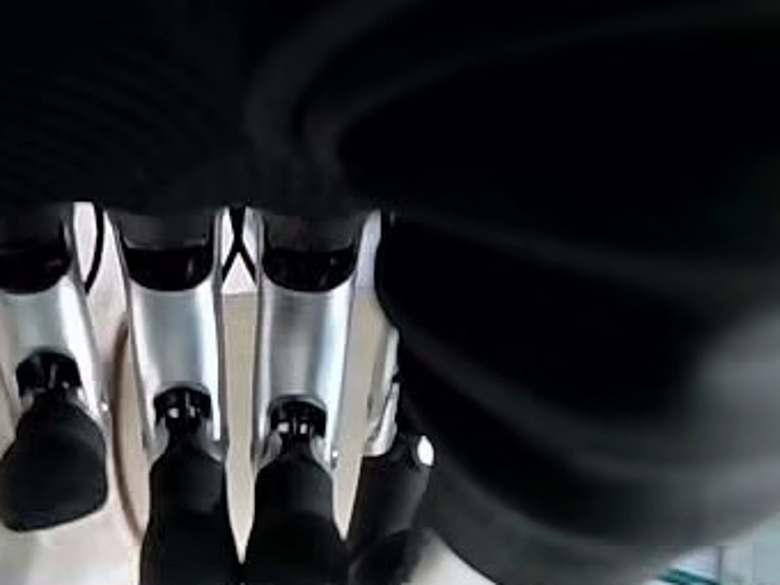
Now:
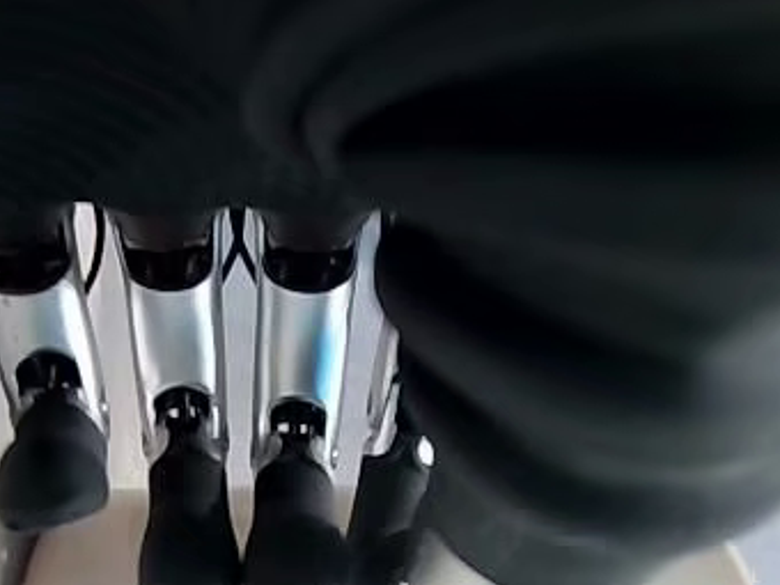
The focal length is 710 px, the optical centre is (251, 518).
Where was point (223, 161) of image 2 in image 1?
on the gripper
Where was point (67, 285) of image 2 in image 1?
on the gripper
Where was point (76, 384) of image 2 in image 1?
on the gripper
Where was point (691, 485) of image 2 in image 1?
on the gripper
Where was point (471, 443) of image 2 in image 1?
on the gripper
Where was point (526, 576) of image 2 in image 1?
on the gripper
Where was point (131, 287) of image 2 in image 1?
on the gripper
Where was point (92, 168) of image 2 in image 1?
on the gripper
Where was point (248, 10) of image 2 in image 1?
on the gripper
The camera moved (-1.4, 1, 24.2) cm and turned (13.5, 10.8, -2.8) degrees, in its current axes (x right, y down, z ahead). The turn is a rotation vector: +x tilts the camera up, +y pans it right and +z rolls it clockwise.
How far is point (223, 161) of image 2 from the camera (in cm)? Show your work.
In image 1: it moves with the camera, so can't triangulate
Depth by eye ≈ 6.9 cm
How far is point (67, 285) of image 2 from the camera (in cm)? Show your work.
In image 1: it moves with the camera, so can't triangulate
Depth by eye ≈ 12.0 cm
